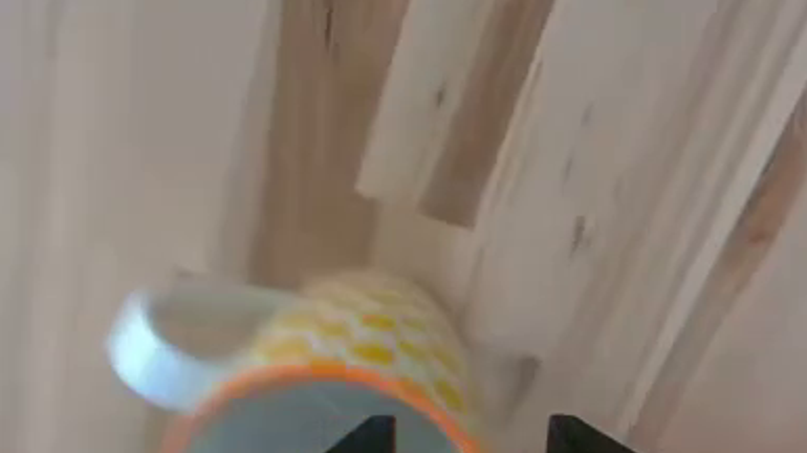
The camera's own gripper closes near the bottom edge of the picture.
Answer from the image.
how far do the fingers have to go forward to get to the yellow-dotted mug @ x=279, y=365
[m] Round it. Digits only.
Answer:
0.05
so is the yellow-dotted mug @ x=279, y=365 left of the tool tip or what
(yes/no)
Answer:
yes
